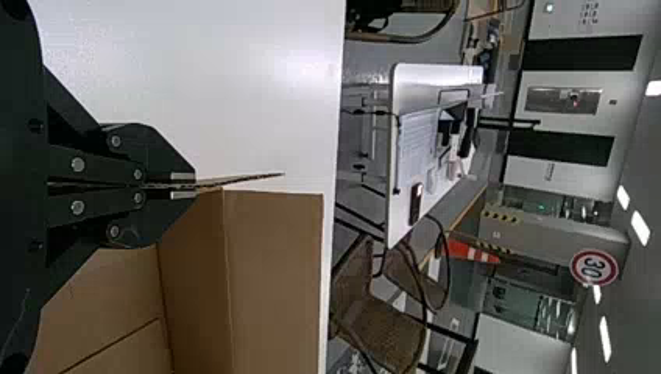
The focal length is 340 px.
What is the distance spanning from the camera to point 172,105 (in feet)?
1.007

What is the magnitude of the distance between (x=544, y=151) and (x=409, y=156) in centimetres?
766.4

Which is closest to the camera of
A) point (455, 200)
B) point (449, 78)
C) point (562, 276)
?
point (449, 78)

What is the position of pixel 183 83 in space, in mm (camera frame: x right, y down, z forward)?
(-138, -96, 313)

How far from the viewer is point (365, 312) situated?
174.8 cm

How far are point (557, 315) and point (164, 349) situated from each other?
974.4cm

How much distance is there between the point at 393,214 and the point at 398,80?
43.0 centimetres

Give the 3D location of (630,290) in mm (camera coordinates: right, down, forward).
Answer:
(4961, 1742, 5537)

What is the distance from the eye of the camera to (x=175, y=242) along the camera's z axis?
29.8 cm

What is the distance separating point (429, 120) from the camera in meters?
1.214

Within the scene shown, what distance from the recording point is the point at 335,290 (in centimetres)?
155.2

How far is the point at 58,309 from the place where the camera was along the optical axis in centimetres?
25.9

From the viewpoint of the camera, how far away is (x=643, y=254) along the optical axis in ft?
17.798

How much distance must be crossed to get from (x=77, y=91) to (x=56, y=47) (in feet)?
0.098

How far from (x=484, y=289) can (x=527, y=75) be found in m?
4.995

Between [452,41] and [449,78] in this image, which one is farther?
[452,41]

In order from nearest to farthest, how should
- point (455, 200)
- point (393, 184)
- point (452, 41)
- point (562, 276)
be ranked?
point (393, 184) → point (452, 41) → point (455, 200) → point (562, 276)

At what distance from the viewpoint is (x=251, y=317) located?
0.307 m

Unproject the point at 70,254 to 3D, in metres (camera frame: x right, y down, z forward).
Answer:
(-0.086, 0.023, 0.111)

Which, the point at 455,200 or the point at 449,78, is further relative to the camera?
the point at 455,200

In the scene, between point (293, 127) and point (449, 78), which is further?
point (449, 78)

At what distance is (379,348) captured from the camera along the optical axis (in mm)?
1606

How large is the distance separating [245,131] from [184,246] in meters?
0.153
